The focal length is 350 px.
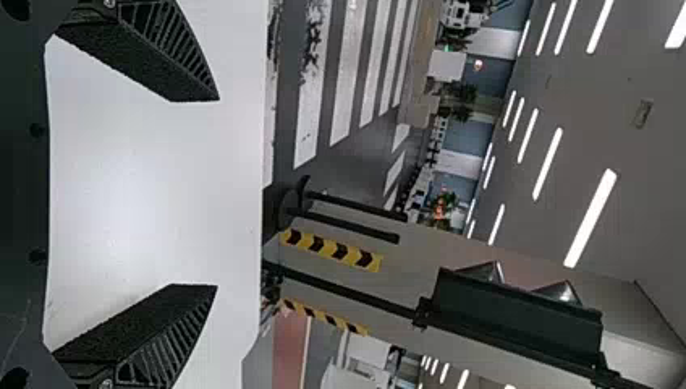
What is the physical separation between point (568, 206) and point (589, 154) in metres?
0.687

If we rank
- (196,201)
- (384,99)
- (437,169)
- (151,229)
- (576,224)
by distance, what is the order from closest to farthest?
(151,229) → (196,201) → (576,224) → (384,99) → (437,169)

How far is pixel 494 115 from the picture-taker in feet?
45.463

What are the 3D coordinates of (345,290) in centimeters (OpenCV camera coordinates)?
(1.1, 48.7, 174.5)

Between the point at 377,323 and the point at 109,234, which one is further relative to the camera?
the point at 377,323

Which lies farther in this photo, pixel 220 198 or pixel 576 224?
pixel 576 224

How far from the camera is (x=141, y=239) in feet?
1.403

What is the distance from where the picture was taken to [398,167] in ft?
28.077

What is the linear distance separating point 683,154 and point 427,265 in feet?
6.718

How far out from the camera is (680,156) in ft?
8.526

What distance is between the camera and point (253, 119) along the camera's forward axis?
1.943ft

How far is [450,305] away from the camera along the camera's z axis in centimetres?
166.5

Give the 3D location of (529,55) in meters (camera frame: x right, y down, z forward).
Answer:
(5.654, -4.149, 10.549)

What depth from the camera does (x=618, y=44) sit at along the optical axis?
4263 millimetres

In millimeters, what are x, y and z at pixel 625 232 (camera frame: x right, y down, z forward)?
(2458, 346, 3027)

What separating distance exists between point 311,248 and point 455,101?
1305.6 cm

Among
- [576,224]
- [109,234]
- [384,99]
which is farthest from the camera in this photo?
[384,99]

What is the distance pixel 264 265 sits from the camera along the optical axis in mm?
1864

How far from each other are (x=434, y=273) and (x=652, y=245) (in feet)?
5.575

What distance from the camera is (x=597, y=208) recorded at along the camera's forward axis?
3.634 m

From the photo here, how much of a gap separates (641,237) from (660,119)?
1045 mm

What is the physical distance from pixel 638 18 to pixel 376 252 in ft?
13.402

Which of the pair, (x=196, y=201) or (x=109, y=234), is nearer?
(x=109, y=234)
